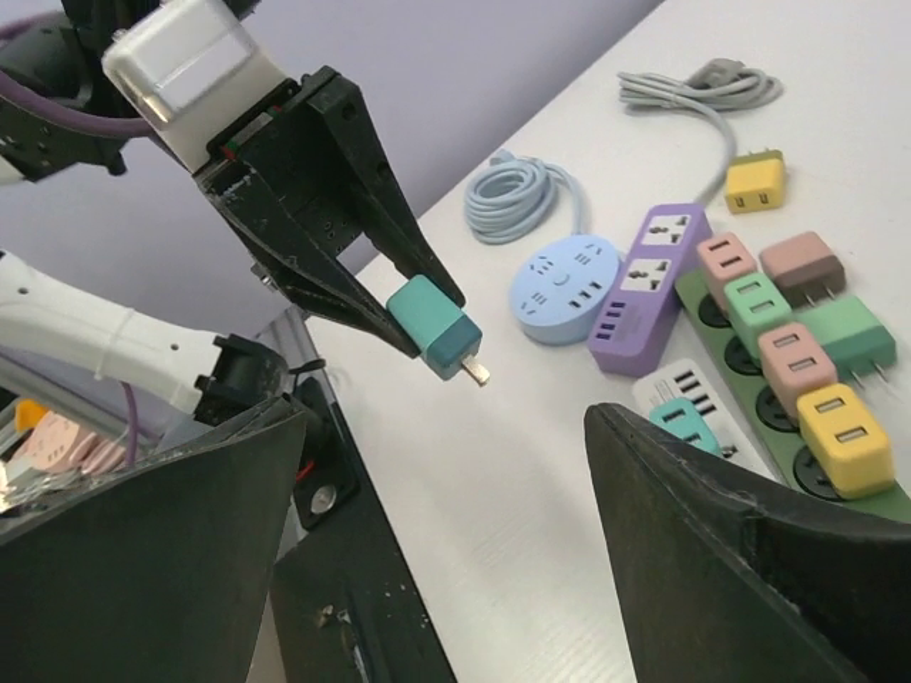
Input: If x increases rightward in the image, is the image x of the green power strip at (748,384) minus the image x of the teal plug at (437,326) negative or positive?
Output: positive
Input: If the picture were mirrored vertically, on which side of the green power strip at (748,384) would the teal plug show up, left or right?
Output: left
